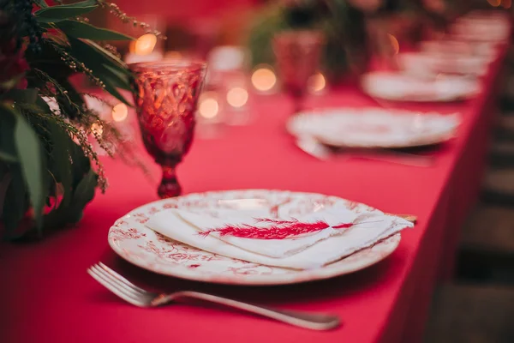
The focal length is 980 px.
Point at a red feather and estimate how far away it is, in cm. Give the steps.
Pixel: (274, 231)
Edges: (199, 233), (353, 225)
Size in the image = √((353 − 199)² + (233 − 225)²) = 154 px
Real size ≈ 14.1 cm
Distance from the camera = focal length × real size / size in the image = 980 × 14.1 / 154 = 89.7 cm
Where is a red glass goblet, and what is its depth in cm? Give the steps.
Pixel: (168, 112)
Edges: (168, 61), (168, 196)
Size in the image = 196 − 61 = 135 px
Real size ≈ 14.3 cm
Distance from the camera = focal length × real size / size in the image = 980 × 14.3 / 135 = 103.8 cm
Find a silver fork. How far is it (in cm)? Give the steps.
Pixel: (170, 298)
Edges: (87, 273), (337, 326)
Size in the image = √((337 − 87)² + (326 − 273)²) = 256 px
Real size ≈ 20.7 cm
Distance from the camera = focal length × real size / size in the image = 980 × 20.7 / 256 = 79.2 cm
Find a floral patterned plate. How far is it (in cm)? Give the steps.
Pixel: (226, 267)
Edges: (108, 238), (398, 238)
Size in the image = 398 − 108 = 290 px
Real size ≈ 25.3 cm
Distance from the camera = focal length × real size / size in the image = 980 × 25.3 / 290 = 85.5 cm
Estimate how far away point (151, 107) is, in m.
1.02
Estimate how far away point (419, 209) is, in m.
1.05
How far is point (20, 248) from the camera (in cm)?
92.8
